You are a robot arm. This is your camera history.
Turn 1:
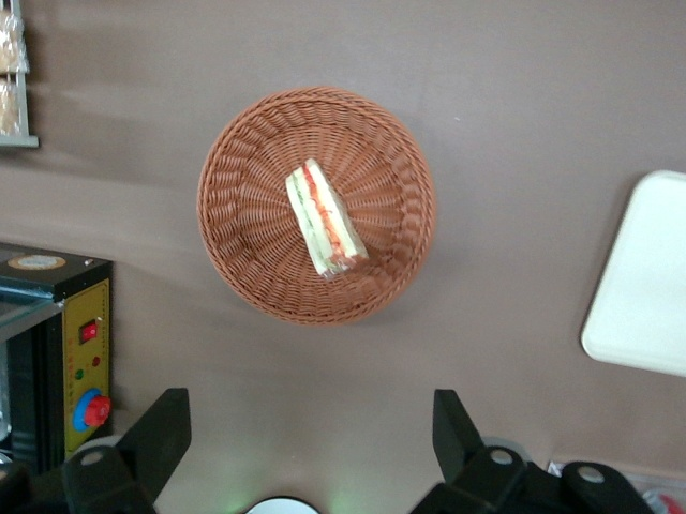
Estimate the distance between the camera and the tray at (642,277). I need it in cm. 56
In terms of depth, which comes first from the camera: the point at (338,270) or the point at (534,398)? point at (338,270)
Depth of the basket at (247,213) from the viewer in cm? 56
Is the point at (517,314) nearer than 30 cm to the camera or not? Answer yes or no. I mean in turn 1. No
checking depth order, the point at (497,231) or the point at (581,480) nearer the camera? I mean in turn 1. point at (581,480)
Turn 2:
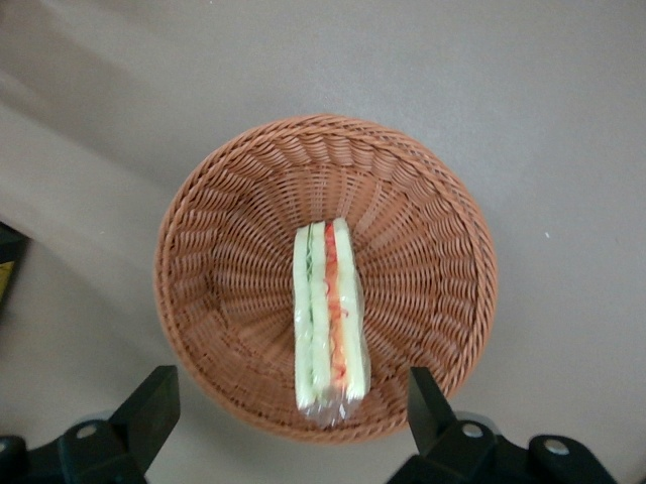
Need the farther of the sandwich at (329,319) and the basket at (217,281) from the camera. basket
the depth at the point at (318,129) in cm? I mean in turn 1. 52
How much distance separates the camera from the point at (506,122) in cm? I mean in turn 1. 52
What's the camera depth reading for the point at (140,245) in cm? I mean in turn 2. 39
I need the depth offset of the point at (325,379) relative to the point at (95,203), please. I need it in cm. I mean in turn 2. -12
